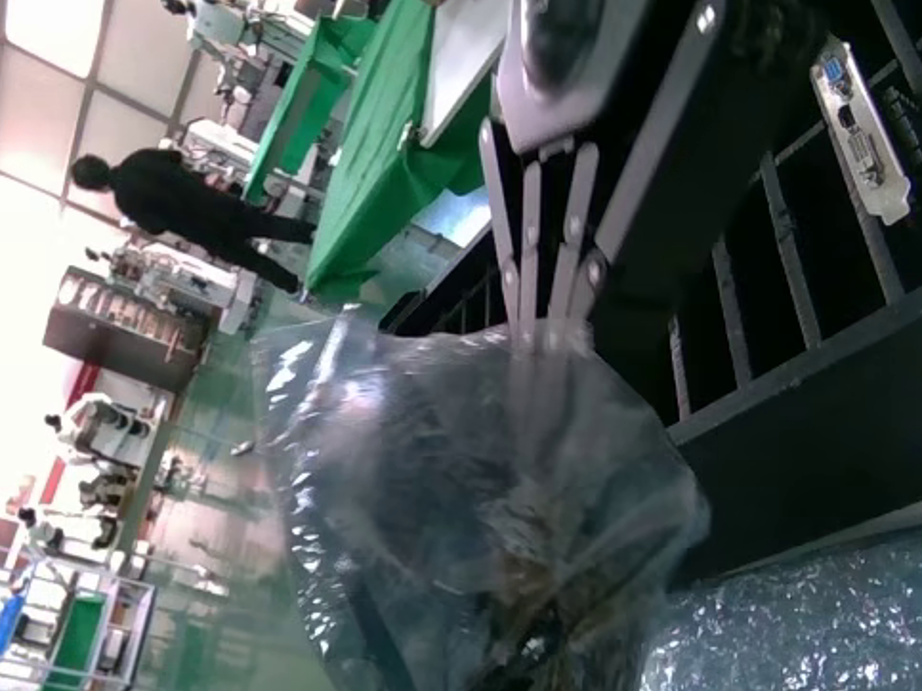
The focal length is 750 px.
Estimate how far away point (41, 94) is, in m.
6.542
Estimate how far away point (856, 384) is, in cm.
31.8
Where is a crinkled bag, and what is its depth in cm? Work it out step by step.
Position in the image: (491, 508)
Edge pixels: (293, 562), (686, 549)
Span in pixels = sqrt((686 - 293)^2 + (562 - 549)^2) = 393 px
Physical span ≈ 8.7 cm
Depth = focal length * physical span / span in pixels = 750 * 8.7 / 393 = 16.6 cm
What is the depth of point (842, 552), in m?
0.411
